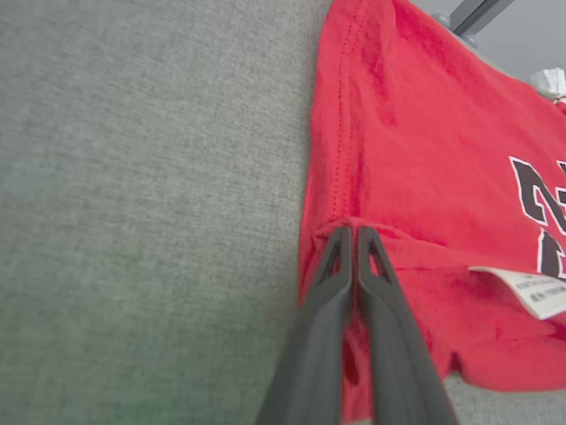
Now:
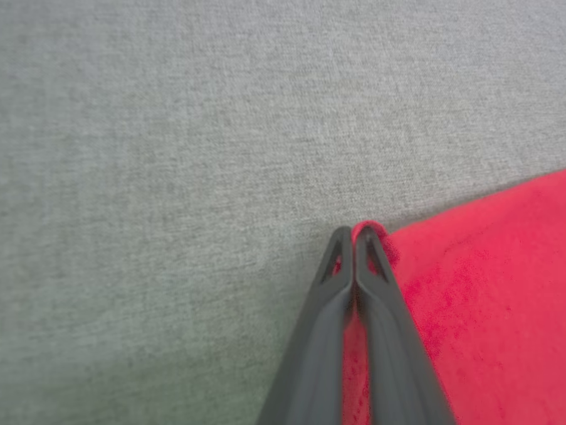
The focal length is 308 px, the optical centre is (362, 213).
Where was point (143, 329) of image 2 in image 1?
[202, 132]
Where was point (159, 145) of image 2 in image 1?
[261, 31]
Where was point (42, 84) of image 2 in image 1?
out of view
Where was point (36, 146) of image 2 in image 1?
out of view
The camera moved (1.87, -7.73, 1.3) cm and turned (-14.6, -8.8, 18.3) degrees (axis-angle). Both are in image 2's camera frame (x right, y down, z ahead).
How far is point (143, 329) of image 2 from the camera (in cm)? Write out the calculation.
In image 1: (202, 132)
Lens distortion: too large to triangulate
Depth by eye ~ 9.6 cm
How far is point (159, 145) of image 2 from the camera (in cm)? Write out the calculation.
In image 1: (261, 31)
Lens distortion: small
Corrected for the turn = (261, 31) rotated by (14.6, 8.8, -18.3) degrees = (225, -36)
Shift in y = -36 - 145 = -181 px
Pixels from centre = -36 - 213 = -249 px
Depth = (focal length * move down - pixels from centre * move ahead) / shift = (308 * (-7.73) - (-249) * 1.3) / (-181) = (-2380.84 - (-323.7)) / (-181) = -2057.14 / (-181) = 11.4 cm
